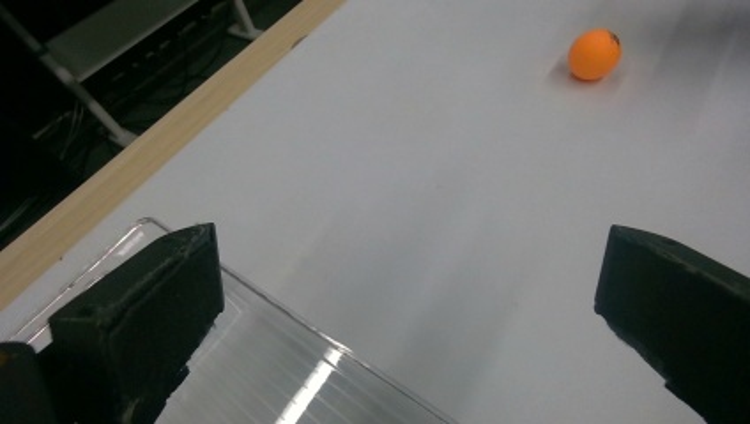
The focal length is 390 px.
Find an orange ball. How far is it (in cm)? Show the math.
Position in the image: (595, 52)
Opposite edges: (579, 40), (609, 70)
Span in pixels = √((609 − 579)² + (70 − 40)²) = 42 px
Real span ≈ 3.5 cm
Depth = focal length × real span / span in pixels = 390 × 3.5 / 42 = 32.5 cm
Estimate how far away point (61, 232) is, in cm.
37.6
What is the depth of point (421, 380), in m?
0.23
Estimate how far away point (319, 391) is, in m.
0.23
